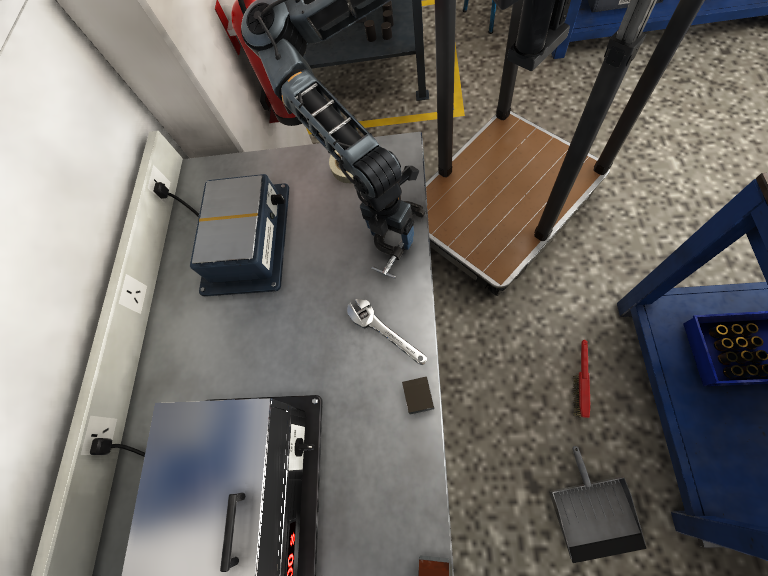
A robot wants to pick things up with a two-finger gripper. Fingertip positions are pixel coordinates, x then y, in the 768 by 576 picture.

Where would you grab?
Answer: [[401, 400], [435, 392]]

